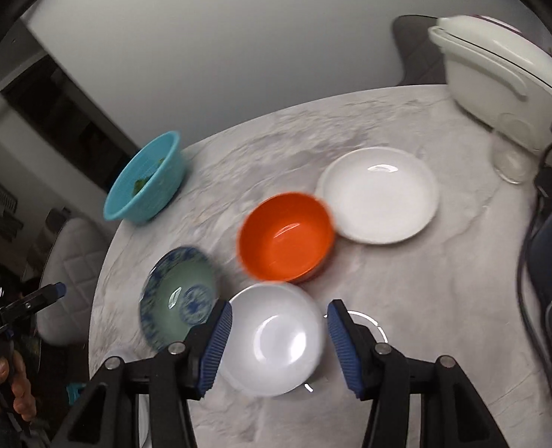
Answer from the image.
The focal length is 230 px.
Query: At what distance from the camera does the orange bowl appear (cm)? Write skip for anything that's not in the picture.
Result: Looks like 28.6 cm.
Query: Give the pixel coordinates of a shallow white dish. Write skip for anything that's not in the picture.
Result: <379, 194>
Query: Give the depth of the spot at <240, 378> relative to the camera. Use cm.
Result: Depth: 17.9 cm.
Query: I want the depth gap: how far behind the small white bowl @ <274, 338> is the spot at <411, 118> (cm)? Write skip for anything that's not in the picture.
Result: I'd say 10.0 cm.
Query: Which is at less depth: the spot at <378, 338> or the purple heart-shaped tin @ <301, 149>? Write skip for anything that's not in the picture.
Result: skip
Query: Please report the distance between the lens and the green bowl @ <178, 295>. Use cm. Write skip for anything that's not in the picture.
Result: Its depth is about 30.4 cm.
